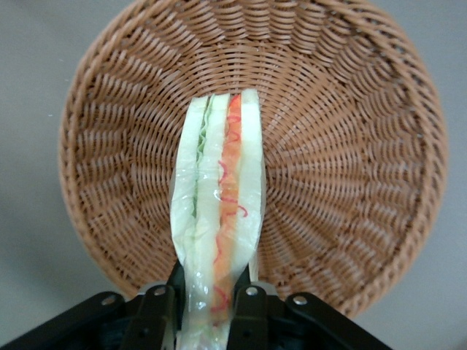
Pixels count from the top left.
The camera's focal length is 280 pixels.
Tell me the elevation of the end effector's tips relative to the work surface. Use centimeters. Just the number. 11.9
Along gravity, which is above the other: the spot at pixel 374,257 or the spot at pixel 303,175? spot at pixel 374,257
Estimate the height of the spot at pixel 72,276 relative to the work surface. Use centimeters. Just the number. 0.0
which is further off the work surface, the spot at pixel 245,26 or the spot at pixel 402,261 spot at pixel 402,261
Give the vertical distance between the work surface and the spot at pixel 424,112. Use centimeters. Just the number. 6.2
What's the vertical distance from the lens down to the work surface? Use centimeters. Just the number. 26.4
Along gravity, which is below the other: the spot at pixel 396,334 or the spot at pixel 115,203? spot at pixel 396,334
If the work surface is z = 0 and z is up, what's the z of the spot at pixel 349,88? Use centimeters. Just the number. 1.8
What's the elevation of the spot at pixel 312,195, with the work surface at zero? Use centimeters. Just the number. 1.6
